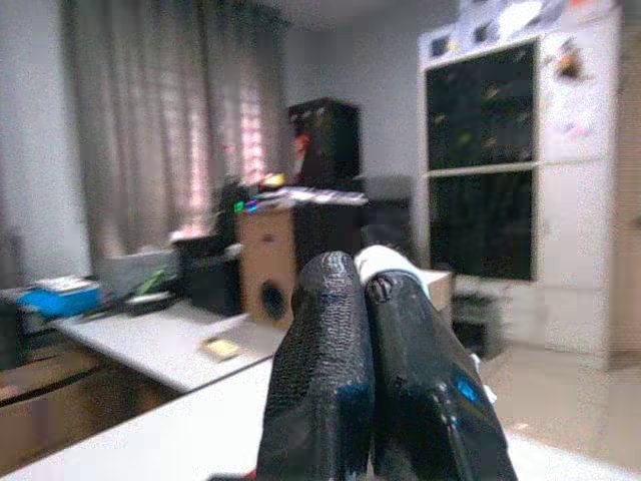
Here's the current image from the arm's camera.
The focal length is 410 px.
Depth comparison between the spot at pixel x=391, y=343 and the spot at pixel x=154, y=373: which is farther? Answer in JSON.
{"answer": "spot at pixel x=154, y=373"}

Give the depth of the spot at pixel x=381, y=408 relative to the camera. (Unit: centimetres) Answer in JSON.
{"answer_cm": 6.4}

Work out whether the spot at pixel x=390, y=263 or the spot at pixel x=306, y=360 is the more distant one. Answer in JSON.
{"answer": "spot at pixel x=390, y=263"}

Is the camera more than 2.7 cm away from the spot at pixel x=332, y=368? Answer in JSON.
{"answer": true}

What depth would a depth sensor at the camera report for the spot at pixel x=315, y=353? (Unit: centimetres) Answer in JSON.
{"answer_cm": 6.3}

